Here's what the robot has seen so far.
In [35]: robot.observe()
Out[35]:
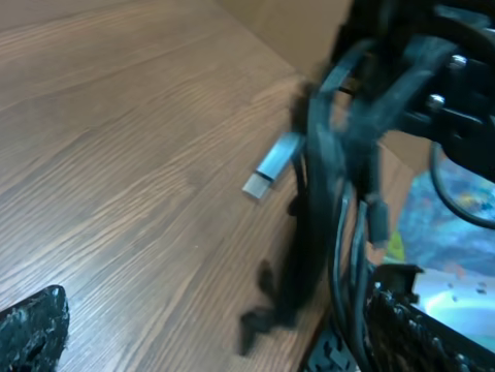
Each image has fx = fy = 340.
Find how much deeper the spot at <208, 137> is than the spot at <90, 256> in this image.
Around 21.8 cm.
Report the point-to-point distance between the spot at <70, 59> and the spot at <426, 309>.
Around 68.5 cm.
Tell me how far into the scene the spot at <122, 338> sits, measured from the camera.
Around 40.1 cm.
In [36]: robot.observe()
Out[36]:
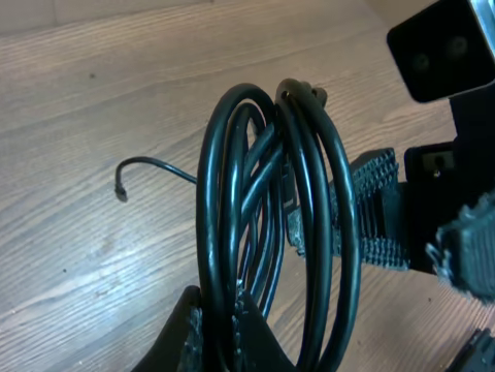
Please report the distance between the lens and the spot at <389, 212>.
Around 17.7 cm.
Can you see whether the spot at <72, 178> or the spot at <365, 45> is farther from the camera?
The spot at <365, 45>.
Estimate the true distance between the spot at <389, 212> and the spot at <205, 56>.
Around 50.5 cm.
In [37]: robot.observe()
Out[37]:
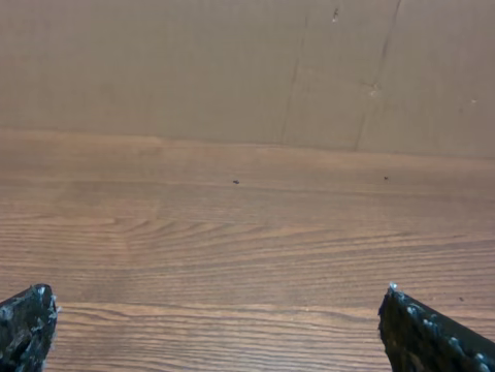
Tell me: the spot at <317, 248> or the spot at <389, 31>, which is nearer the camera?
The spot at <317, 248>.
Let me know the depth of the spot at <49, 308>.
Around 8.8 cm.
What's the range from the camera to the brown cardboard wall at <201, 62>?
Around 55.8 cm.
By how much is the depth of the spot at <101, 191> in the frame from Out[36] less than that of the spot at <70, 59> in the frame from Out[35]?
17.8 cm.
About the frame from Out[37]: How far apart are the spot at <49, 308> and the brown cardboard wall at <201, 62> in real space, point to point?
Around 52.9 cm.
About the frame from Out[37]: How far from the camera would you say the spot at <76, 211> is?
Around 39.0 cm.
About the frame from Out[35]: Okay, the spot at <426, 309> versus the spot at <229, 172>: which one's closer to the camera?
The spot at <426, 309>.
